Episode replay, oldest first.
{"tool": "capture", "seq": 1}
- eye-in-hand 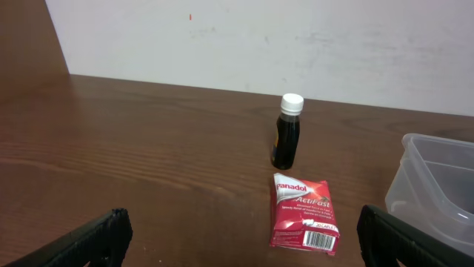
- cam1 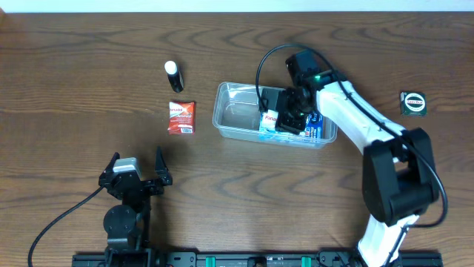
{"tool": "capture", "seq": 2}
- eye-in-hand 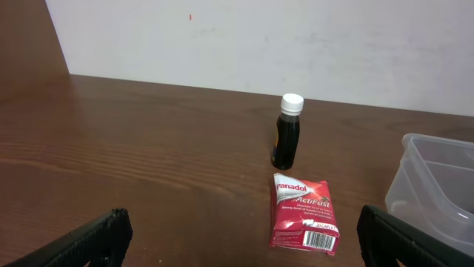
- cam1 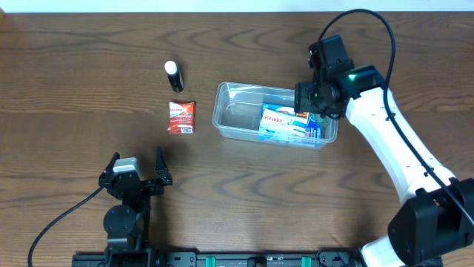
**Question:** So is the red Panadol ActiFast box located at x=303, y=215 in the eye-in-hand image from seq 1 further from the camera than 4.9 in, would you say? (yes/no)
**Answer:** Yes.

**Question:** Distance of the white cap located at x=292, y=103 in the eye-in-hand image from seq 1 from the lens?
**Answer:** 12.5 in.

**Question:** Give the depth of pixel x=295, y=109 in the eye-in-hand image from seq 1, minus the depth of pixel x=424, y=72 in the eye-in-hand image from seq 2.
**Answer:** -7.4 in.

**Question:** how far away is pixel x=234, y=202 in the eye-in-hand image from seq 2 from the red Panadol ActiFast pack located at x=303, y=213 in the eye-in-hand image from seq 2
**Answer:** 3.7 in.

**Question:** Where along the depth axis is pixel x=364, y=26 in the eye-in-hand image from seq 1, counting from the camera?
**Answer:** 19.0 in.

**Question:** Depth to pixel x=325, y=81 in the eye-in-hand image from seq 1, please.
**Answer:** 21.8 in.

